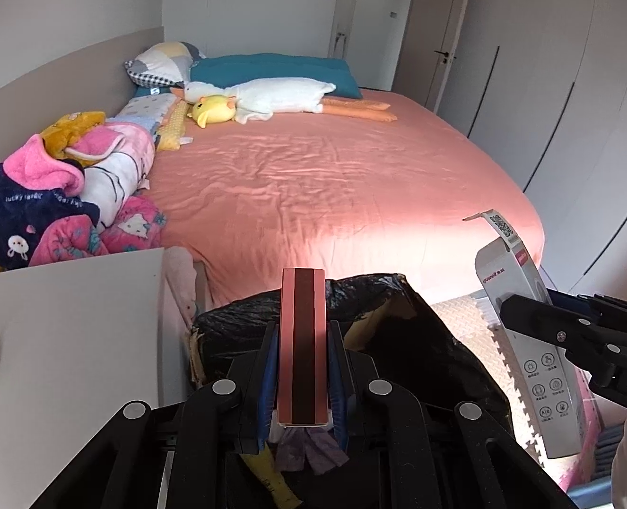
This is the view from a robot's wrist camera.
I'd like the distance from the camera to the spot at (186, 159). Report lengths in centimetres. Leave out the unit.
95
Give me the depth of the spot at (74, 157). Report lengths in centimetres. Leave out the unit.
48
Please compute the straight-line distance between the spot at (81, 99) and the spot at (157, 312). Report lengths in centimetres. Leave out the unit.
108
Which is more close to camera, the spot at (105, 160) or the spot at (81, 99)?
spot at (105, 160)
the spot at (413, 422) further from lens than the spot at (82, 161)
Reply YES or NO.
NO
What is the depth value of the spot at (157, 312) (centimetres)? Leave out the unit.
25
